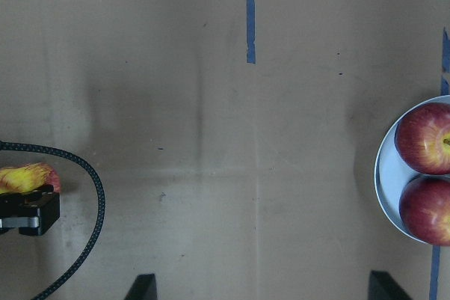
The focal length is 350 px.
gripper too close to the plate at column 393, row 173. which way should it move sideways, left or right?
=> left
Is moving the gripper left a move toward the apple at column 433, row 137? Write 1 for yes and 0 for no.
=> 0
